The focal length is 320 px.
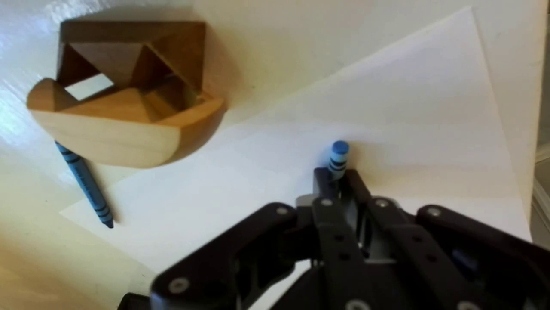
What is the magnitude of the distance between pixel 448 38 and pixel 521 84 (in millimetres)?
37

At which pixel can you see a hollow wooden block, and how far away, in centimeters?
(107, 137), 11.4 centimeters

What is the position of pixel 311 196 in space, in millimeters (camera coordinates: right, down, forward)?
(17, 20, 153)

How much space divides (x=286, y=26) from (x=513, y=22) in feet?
0.261

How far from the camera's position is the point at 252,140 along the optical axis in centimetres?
16.3

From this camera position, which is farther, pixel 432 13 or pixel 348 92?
pixel 348 92

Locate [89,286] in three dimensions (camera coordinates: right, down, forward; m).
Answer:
(-0.195, 0.135, 0.327)

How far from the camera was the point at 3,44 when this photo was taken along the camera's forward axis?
144mm

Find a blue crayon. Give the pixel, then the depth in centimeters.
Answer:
(339, 157), 15.3 centimeters

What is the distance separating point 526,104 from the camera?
0.129 meters

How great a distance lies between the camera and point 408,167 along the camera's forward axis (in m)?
0.160

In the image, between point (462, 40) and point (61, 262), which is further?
point (61, 262)

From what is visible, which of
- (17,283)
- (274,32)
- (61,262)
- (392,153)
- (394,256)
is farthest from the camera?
(17,283)

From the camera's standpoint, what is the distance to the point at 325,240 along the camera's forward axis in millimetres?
96

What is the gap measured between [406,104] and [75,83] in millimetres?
142

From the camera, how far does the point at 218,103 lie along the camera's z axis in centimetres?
12.0

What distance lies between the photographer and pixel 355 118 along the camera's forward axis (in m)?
0.145

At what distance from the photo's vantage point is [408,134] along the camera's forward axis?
5.77 inches

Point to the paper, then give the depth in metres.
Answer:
(438, 107), 0.135 metres

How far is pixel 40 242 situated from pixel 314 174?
0.843 feet
